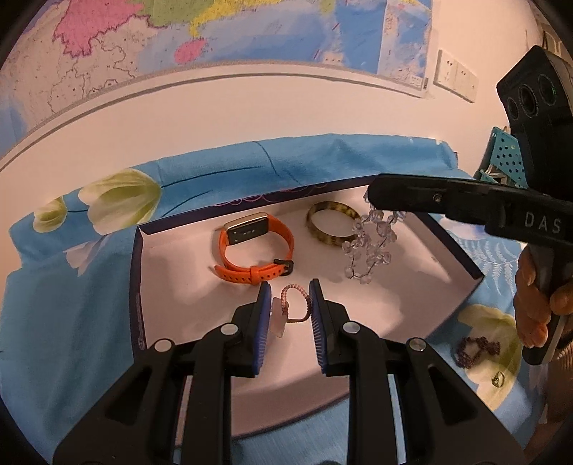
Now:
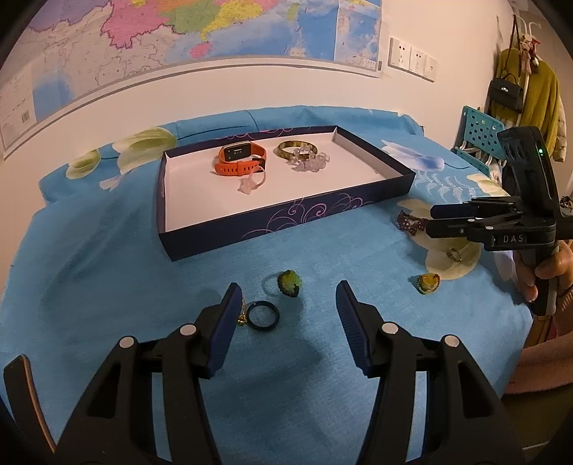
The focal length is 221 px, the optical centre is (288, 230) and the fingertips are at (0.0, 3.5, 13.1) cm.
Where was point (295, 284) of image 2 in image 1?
out of view
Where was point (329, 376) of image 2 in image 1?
out of view
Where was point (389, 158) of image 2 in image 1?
[455, 246]
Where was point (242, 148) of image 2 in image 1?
[255, 226]
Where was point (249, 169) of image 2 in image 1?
[270, 276]
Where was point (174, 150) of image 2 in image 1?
[154, 221]
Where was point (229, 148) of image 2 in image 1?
[235, 229]
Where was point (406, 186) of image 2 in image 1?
[472, 290]
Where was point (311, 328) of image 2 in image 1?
out of view
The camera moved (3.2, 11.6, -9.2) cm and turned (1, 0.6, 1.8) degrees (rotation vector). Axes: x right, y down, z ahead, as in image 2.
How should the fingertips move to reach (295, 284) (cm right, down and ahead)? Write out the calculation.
Same point in image 1: out of view, so can't triangulate
Depth ≈ 15.5 cm
Right of the camera = (x − centre x) × depth ÷ focal length = (295 − 288) × 15.5 ÷ 221 = 0.5 cm
Down from the camera = (y − centre y) × depth ÷ focal length = (284 − 230) × 15.5 ÷ 221 = 3.8 cm
From the fingertips = (right, down, depth) − fingertips = (0.5, 3.8, 15.5) − (0.0, 3.5, 13.1) = (0.5, 0.3, 2.4) cm
Between the fingers? no
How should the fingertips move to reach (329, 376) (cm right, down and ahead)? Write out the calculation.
Same point in image 1: out of view, so can't triangulate
Depth ≈ 11.1 cm
Right of the camera ≈ 2.5 cm
Down from the camera ≈ 8.9 cm
From the fingertips = (right, down, depth) − fingertips = (2.5, 8.9, 11.1) − (0.0, 3.5, 13.1) = (2.5, 5.4, -2.0) cm
Between the fingers? no
